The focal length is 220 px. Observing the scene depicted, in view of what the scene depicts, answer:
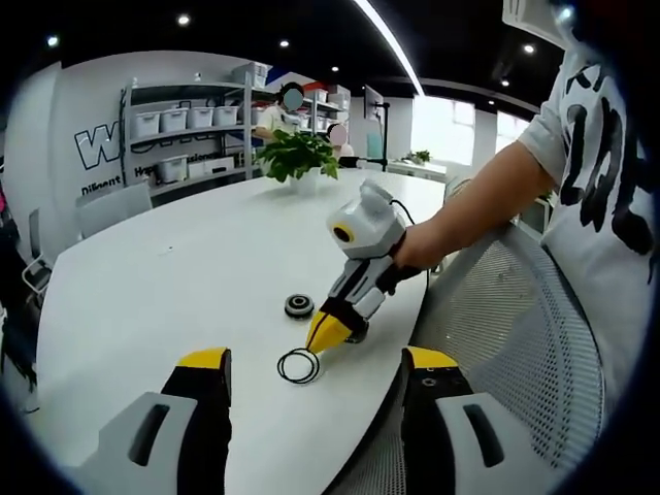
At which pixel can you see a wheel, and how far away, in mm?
(298,304), 307 mm

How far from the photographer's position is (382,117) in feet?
6.645

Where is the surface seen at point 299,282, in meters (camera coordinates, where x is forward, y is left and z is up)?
(0.390, 0.047, -0.055)

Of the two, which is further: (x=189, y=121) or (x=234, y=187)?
(x=189, y=121)

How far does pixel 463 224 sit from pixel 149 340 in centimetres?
47.9

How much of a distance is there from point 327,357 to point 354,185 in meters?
1.066

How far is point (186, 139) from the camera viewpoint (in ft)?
6.729

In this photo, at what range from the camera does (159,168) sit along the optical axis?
175.3cm

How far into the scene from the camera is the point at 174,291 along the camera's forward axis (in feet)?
1.122

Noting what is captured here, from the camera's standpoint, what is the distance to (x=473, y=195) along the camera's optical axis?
0.765 feet

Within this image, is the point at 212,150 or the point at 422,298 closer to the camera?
the point at 422,298

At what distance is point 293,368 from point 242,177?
3.138m

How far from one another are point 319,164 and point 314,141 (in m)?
0.107

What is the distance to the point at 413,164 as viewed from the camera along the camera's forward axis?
3.256 m

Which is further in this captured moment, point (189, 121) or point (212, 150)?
point (212, 150)

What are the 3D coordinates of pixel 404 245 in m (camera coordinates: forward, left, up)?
(0.247, -0.094, 0.007)

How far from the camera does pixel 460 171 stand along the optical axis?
162.63 inches

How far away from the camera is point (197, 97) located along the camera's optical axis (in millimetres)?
1840
